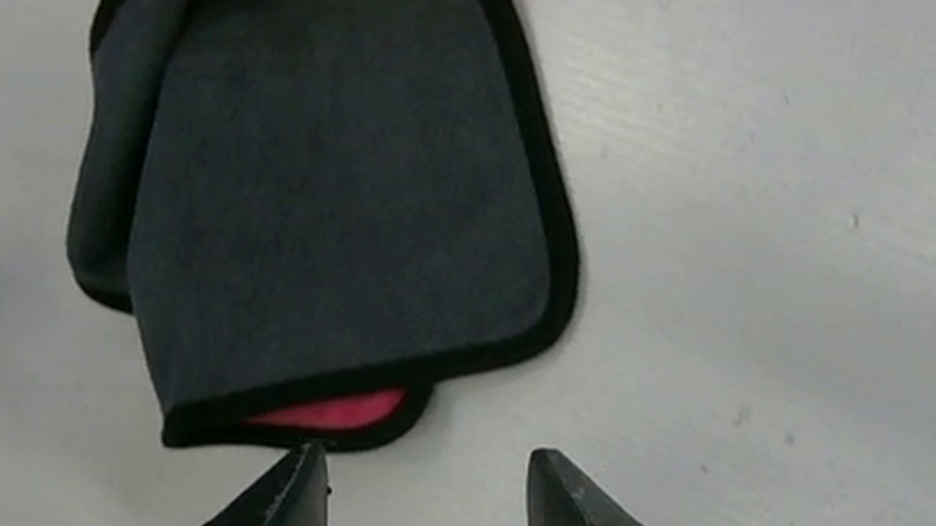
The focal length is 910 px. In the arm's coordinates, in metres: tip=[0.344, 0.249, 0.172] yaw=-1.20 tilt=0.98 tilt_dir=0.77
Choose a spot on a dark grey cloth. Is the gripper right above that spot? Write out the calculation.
Dark grey cloth: at (319, 206)
Where the gripper would land: (686, 414)
Gap right in the image ≈ -0.126 m
Gap up in the image ≈ 0.073 m
Image right, in the arm's axes = (cos(yaw), sin(yaw)) = (cos(-1.20), sin(-1.20)) = (0.362, -0.932)
Image up, in the arm's axes = (-sin(yaw), cos(yaw)) = (0.932, 0.362)
Move = gap right × image right + gap up × image up = -0.126 × (0.362, -0.932) + 0.073 × (0.932, 0.362) = (0.022, 0.144) m
Target = tip + move = (0.344, 0.249) + (0.022, 0.144) = (0.366, 0.393) m
Distance to move = √(0.022² + 0.144²) = 0.146 m
Lined up (within 0.02 m)? 0.146 ≥ 0.02, so no
